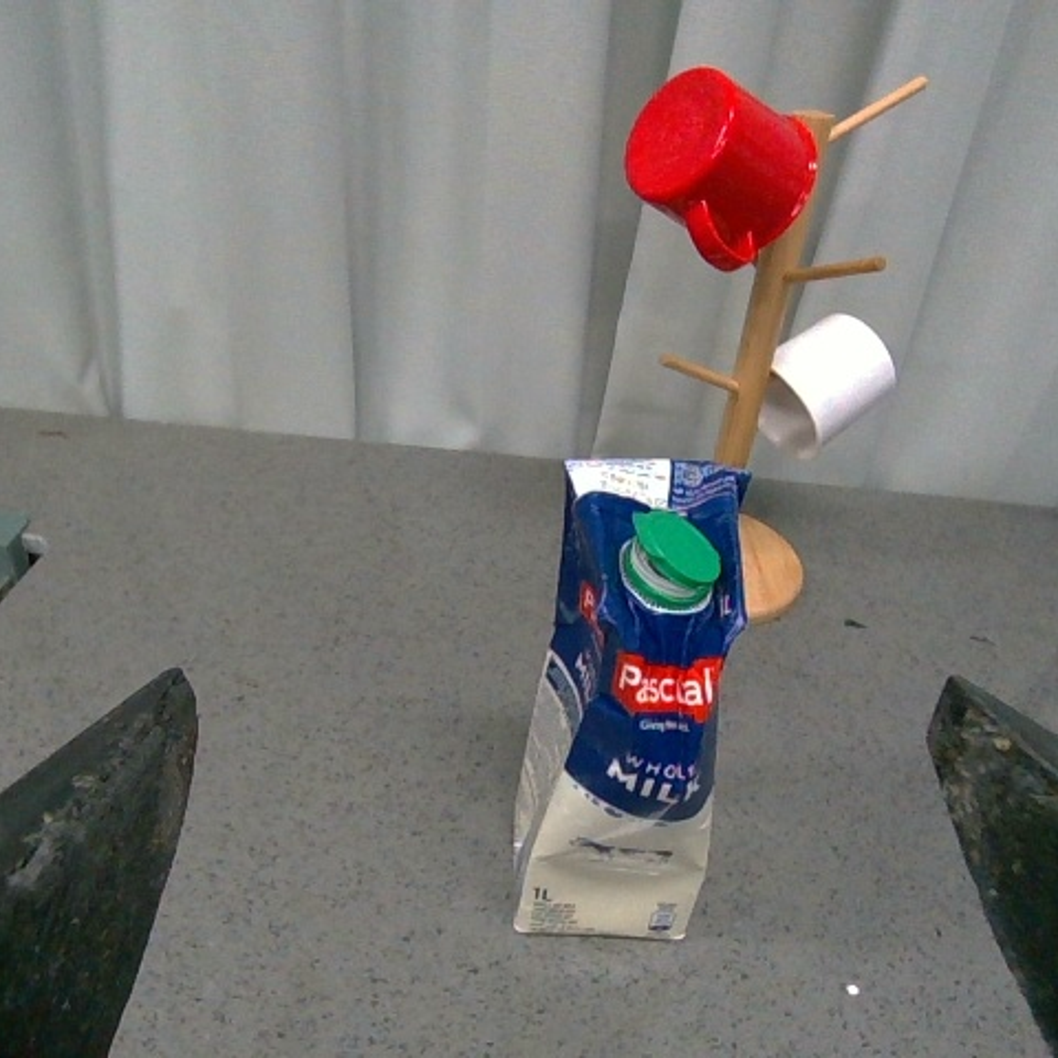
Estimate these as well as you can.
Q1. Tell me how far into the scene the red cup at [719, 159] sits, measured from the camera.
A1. 40.5 centimeters

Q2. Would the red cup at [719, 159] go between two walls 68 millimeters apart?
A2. no

